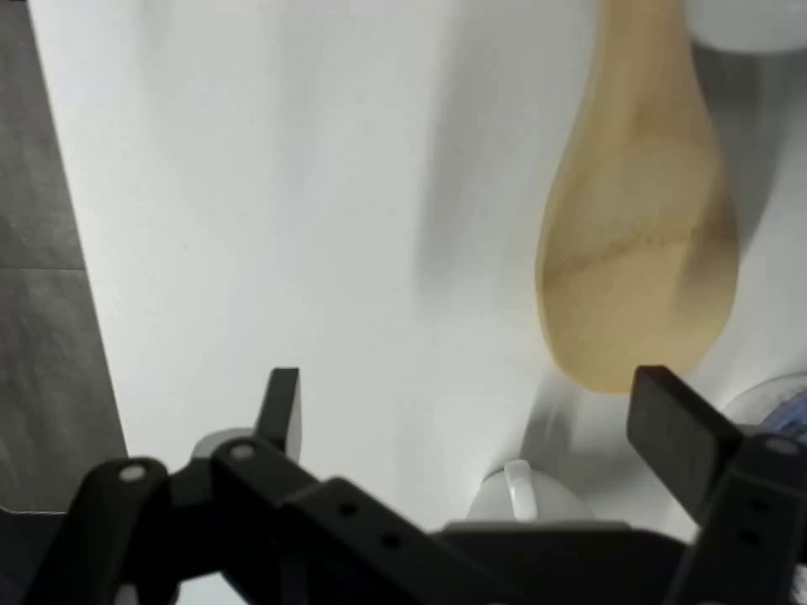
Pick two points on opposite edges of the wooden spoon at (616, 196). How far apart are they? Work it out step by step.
Real size ≈ 4.8 cm
Opposite edges: (550, 196), (729, 196)
Size in the image = 729 - 550 = 179 px
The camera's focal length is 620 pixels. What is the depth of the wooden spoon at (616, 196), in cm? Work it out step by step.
Distance from the camera = focal length · real size / size in the image = 620 · 4.8 / 179 = 16.6 cm
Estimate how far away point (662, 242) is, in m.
0.176
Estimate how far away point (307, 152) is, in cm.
19.5
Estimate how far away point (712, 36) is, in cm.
16.6
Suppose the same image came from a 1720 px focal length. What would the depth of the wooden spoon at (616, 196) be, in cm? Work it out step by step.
Distance from the camera = focal length · real size / size in the image = 1720 · 4.8 / 179 = 46.1 cm
